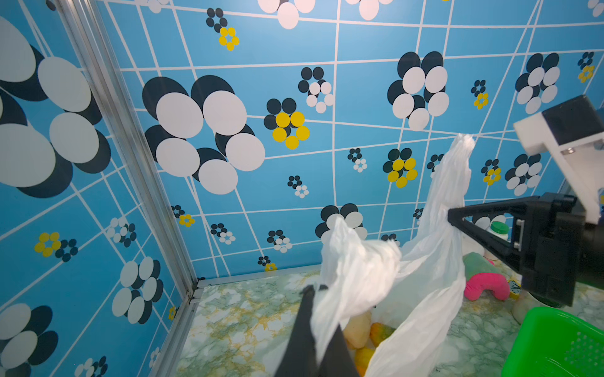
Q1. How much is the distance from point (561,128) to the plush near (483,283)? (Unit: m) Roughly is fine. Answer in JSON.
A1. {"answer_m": 0.49}

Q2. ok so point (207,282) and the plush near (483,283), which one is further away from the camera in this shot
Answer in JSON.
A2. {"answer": "point (207,282)"}

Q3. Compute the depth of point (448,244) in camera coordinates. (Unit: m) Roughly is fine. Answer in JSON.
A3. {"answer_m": 0.25}

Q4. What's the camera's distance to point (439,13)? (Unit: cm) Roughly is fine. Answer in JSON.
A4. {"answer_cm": 45}

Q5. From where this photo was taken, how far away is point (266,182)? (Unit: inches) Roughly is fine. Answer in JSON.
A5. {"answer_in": 22}

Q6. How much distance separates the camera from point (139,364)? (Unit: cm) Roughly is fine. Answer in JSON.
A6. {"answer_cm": 44}

